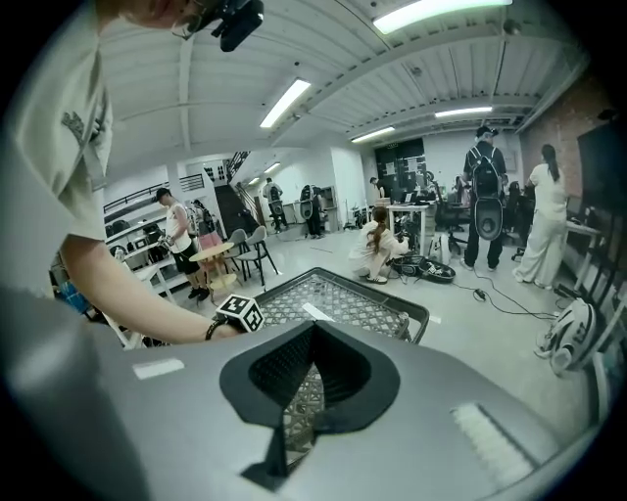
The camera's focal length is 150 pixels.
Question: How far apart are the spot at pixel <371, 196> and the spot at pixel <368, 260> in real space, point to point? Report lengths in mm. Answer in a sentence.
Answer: The distance of the spot at pixel <371, 196> from the spot at pixel <368, 260> is about 3733 mm.

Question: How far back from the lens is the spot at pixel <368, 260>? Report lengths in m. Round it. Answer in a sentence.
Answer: In this image, the depth of the spot at pixel <368, 260> is roughly 1.54 m.

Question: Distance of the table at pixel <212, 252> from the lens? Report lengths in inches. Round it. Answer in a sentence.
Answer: In camera coordinates, the table at pixel <212, 252> has a depth of 61 in.

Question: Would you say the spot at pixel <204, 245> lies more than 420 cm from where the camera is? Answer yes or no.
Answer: no

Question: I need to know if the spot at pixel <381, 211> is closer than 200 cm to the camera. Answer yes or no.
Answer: yes

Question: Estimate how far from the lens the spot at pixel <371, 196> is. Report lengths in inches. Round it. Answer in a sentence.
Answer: The estimated depth of the spot at pixel <371, 196> from the camera is 178 in.

